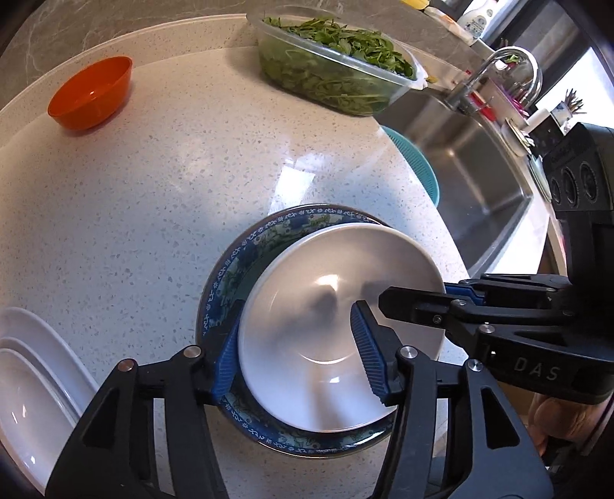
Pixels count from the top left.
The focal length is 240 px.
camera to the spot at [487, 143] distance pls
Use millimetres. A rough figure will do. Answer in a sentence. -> It's 662 mm away.
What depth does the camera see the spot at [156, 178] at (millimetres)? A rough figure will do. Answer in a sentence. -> It's 153 mm away.
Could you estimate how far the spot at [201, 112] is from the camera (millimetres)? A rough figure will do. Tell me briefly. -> Approximately 186 mm.
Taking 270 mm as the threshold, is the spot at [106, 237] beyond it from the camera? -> No.
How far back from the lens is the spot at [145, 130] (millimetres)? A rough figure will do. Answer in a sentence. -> The depth is 167 mm.
